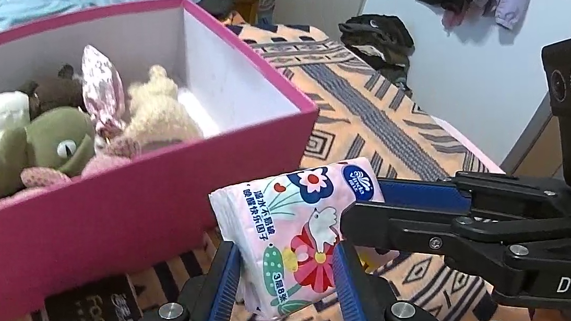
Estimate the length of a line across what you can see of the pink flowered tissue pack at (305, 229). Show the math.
Actual size ≈ 5.1 cm
Edge pixels: (290, 173), (323, 296)
Apparent size = √((323 − 290)² + (296 − 173)²) = 127 px
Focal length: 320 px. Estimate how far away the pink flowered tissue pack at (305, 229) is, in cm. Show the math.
Distance = focal length × actual size / apparent size = 320 × 5.1 / 127 = 12.9 cm
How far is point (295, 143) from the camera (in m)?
0.21
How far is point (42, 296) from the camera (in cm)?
14.9
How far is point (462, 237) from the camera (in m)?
0.10
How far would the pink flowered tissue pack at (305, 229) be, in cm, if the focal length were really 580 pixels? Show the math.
Distance = focal length × actual size / apparent size = 580 × 5.1 / 127 = 23.3 cm
